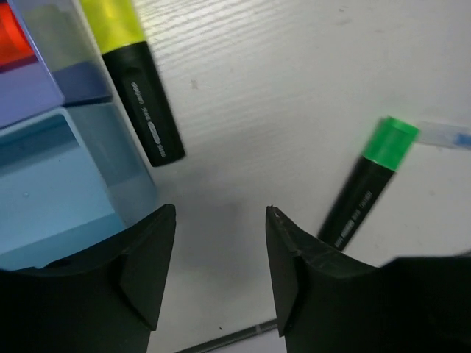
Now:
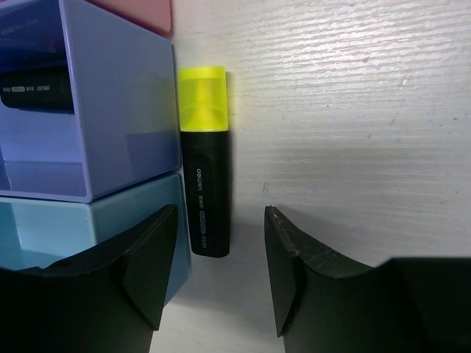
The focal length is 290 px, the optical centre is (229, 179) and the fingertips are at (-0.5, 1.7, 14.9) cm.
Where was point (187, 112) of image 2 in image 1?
[102, 32]
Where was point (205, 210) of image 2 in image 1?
[153, 121]
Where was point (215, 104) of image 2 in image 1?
[124, 17]
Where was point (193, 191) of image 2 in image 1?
[136, 106]
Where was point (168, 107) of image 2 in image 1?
[79, 40]
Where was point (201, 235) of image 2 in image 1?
[157, 146]
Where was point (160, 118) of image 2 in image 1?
[75, 51]
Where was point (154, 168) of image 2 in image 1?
[92, 93]
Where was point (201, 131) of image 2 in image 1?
[122, 46]
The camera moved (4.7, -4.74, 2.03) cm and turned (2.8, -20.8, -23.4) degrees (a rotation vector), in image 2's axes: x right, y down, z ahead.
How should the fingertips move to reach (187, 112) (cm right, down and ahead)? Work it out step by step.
Match in image 1: (102, 32)
Lens distortion: small
Corrected for the turn = (102, 32) rotated by (-2.8, 20.8, 23.4) degrees = (273, 41)
Parallax in x = 273 − 187 = 86 px
Pixels from centre = 273 − 229 = 44 px
Depth = (focal length × move right − pixels from centre × move ahead) ÷ parallax = (290 × 4.7 − 44 × 2.03) ÷ 86 = (1363 − 89.32) ÷ 86 = 1273.68 ÷ 86 = 14.8 cm
Right of the camera = (x − centre x) × depth ÷ focal length = (187 − 229) × 14.8 ÷ 290 = -2.1 cm
Down from the camera = (y − centre y) × depth ÷ focal length = (112 − 179) × 14.8 ÷ 290 = -3.4 cm
From the fingertips = (right, down, depth) − fingertips = (-2.1, -3.4, 14.8) − (-0.5, 1.7, 14.9) = (-1.6, -5.1, -0.1) cm
Between the fingers? no
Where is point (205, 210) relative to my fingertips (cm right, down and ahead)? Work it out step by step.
Match in image 1: (153, 121)
Lens distortion: small
Corrected for the turn = (153, 121) rotated by (-2.8, 20.8, 23.4) degrees = (283, 132)
Parallax in x = 283 − 205 = 78 px
Pixels from centre = 283 − 229 = 54 px
Depth = (focal length × move right − pixels from centre × move ahead) ÷ parallax = (290 × 4.7 − 54 × 2.03) ÷ 78 = (1363 − 109.62) ÷ 78 = 1253.38 ÷ 78 = 16.1 cm
Right of the camera = (x − centre x) × depth ÷ focal length = (205 − 229) × 16.1 ÷ 290 = -1.3 cm
Down from the camera = (y − centre y) × depth ÷ focal length = (210 − 179) × 16.1 ÷ 290 = 1.7 cm
From the fingertips = (right, down, depth) − fingertips = (-1.3, 1.7, 16.1) − (-0.5, 1.7, 14.9) = (-0.8, 0.0, 1.2) cm
Between the fingers? maybe
